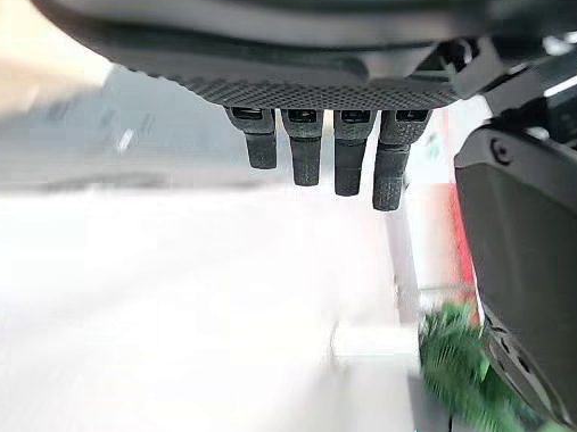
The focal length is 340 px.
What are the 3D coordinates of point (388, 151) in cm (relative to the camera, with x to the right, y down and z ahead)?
(4.3, -2.8, 14.4)

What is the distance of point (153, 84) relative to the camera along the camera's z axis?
0.410 meters

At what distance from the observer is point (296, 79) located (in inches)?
2.47

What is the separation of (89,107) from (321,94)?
0.335m

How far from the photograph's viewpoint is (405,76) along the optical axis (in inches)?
2.53

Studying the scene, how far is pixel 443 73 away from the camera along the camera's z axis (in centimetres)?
6.0

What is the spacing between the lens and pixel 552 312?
0.062m

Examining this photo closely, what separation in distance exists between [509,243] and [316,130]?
8.8 cm

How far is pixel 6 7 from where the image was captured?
0.718 ft

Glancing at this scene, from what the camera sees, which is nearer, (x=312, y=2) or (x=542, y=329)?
(x=312, y=2)

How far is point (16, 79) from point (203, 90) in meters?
0.195

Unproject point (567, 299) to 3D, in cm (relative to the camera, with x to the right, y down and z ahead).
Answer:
(5.0, 1.5, 5.7)

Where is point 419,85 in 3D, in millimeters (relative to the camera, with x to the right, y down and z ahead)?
(26, -26, 67)

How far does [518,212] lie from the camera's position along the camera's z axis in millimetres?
60

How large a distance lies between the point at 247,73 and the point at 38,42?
0.197 meters

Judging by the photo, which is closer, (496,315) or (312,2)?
(312,2)

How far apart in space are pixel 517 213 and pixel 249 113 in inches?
3.61

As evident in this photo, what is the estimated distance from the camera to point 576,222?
0.050 meters

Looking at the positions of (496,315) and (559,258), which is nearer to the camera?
(559,258)

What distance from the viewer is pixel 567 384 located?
0.218ft
